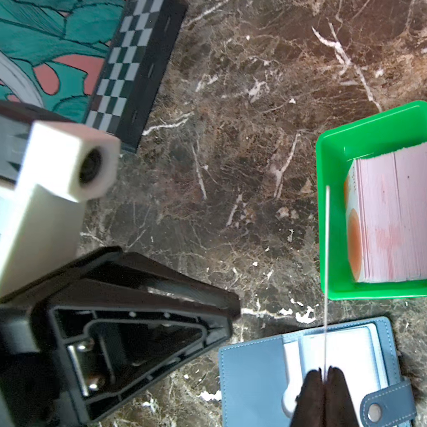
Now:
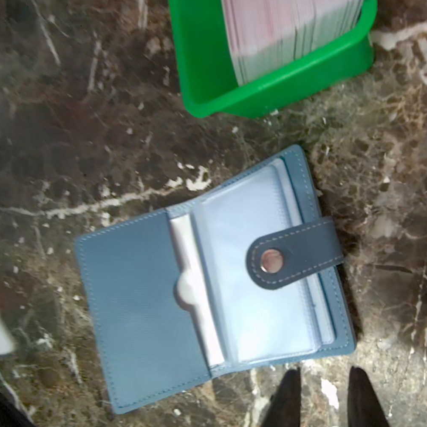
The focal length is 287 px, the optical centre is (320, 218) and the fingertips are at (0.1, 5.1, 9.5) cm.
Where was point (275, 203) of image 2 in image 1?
[368, 359]
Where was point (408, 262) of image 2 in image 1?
out of view
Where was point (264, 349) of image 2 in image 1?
out of view
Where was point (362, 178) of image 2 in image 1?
out of view
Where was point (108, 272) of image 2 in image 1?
[240, 377]
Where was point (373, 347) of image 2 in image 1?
out of view
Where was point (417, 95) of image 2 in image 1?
out of view
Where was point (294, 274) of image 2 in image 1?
[387, 423]
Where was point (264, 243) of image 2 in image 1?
[370, 399]
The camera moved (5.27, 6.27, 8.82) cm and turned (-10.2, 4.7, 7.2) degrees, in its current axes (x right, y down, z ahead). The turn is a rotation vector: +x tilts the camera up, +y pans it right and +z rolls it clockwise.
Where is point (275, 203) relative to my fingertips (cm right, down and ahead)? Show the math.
In image 1: (368, 359)
Lens distortion: small, but non-square pixels can throw off triangulation
Depth ≈ 15.8 cm
Right of the camera = (x − centre x) × depth / focal length = (275 − 320) × 15.8 / 287 = -2.5 cm
Down from the camera = (y − centre y) × depth / focal length = (203 − 218) × 15.8 / 287 = -0.8 cm
From the fingertips = (right, down, depth) − fingertips = (-2.5, -0.8, 15.8) − (0.1, 5.1, 9.5) = (-2.6, -5.9, 6.3) cm
Between the fingers? no
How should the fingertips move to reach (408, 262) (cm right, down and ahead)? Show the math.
In image 1: out of view, so can't triangulate
Depth ≈ 13.8 cm
Right of the camera = (x − centre x) × depth / focal length = (408 − 320) × 13.8 / 287 = 4.2 cm
Down from the camera = (y − centre y) × depth / focal length = (262 − 218) × 13.8 / 287 = 2.1 cm
From the fingertips = (right, down, depth) − fingertips = (4.2, 2.1, 13.8) − (0.1, 5.1, 9.5) = (4.1, -3.0, 4.3) cm
Between the fingers? no
